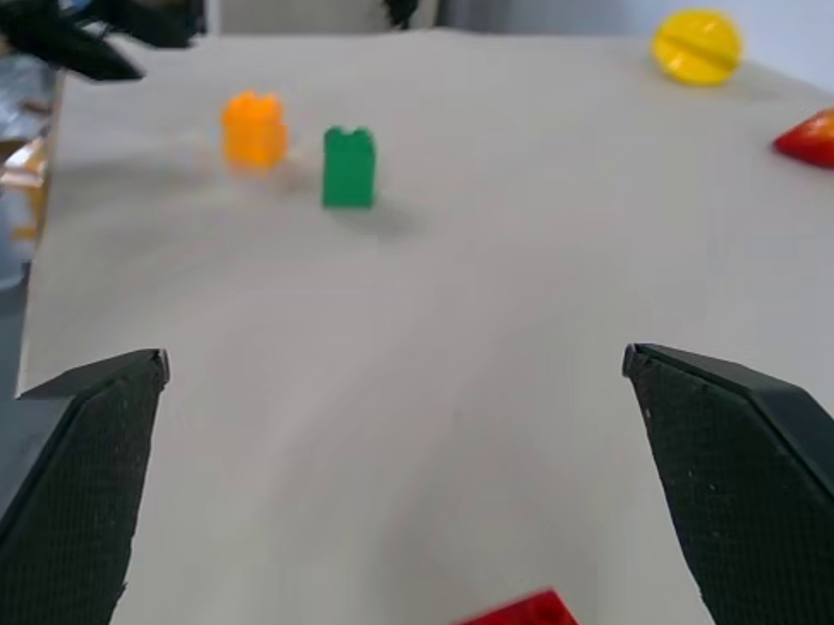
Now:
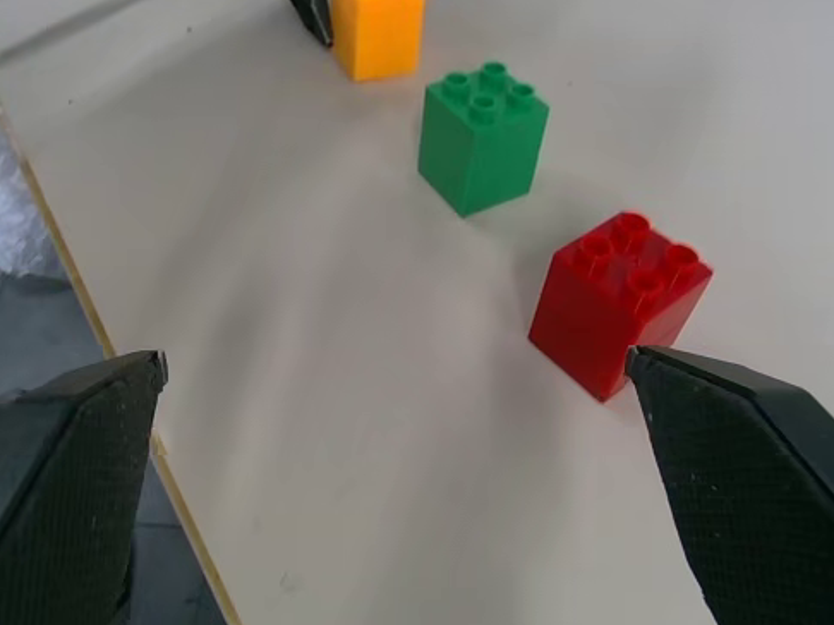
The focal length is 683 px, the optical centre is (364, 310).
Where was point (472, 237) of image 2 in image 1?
[423, 549]
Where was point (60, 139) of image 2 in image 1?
[77, 346]
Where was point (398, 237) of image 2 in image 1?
[346, 530]
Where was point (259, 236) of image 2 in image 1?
[208, 494]
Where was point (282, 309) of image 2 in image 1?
[193, 587]
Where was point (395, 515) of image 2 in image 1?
out of view
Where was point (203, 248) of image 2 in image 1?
[149, 494]
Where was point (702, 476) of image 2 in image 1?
on the gripper
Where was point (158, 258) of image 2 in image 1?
hidden
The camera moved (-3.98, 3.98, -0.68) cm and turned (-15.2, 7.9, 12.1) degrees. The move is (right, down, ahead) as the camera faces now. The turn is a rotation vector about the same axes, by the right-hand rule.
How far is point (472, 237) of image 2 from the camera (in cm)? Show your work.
In image 1: (423, 549)
Lens distortion: small
Corrected for the turn = (423, 549) rotated by (15.2, -7.9, -12.1) degrees = (356, 352)
Shift in x = 356 - 472 = -116 px
Pixels from centre = 356 - 364 = -8 px
Depth = (focal length × move right - pixels from centre × move ahead) / shift = (683 × (-3.98) - (-8) × (-0.68)) / (-116) = (-2718.34 - 5.44) / (-116) = -2723.78 / (-116) = 23.5 cm
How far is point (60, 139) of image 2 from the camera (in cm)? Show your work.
In image 1: (77, 346)
Lens distortion: small
Corrected for the turn = (77, 346) rotated by (15.2, -7.9, -12.1) degrees = (-49, 235)
Shift in x = -49 - 60 = -109 px
Pixels from centre = -49 - 364 = -413 px
Depth = (focal length × move right - pixels from centre × move ahead) / shift = (683 × (-3.98) - (-413) × (-0.68)) / (-109) = (-2718.34 - 280.84) / (-109) = -2999.18 / (-109) = 27.5 cm
